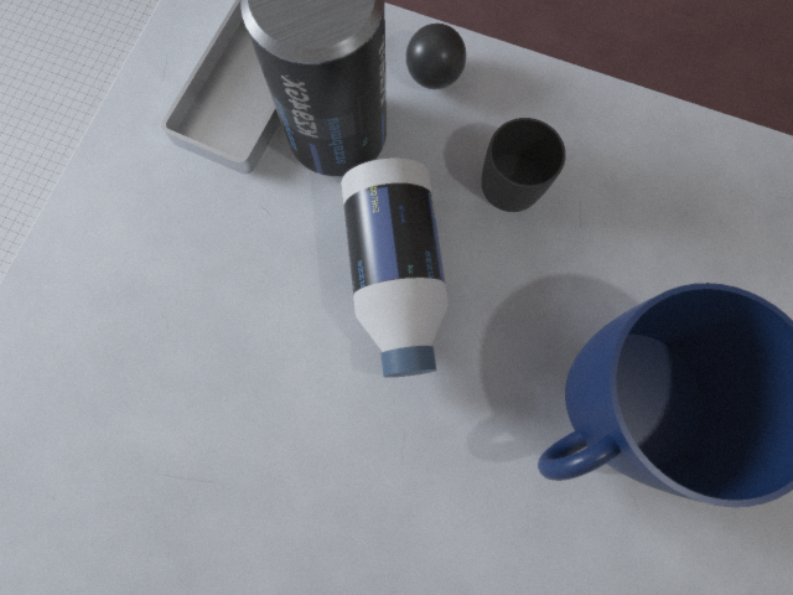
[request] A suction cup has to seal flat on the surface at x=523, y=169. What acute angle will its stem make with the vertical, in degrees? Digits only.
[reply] 0
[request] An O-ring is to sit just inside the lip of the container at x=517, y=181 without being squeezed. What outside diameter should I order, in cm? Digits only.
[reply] 4.2
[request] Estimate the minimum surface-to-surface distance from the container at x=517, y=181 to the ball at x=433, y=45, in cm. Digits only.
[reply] 5.3
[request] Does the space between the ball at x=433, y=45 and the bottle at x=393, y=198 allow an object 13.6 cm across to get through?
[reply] no
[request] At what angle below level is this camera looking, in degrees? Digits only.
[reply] 77
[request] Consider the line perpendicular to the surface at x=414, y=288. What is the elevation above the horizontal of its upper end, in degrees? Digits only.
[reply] 75
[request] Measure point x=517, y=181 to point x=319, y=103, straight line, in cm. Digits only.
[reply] 14.4
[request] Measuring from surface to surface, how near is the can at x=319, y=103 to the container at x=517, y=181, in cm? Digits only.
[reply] 6.5
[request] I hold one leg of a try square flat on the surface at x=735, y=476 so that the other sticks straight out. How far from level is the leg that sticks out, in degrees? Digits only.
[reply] 2
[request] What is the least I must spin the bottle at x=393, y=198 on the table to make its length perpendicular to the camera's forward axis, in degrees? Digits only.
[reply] 83
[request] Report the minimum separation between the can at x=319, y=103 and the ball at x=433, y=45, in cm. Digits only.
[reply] 2.6
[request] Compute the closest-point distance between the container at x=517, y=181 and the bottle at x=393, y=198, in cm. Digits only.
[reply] 3.5
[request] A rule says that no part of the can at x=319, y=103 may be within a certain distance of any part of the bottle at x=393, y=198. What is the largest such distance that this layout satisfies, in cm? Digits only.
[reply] 1.6
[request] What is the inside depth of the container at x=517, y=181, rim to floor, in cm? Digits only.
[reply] 3.8
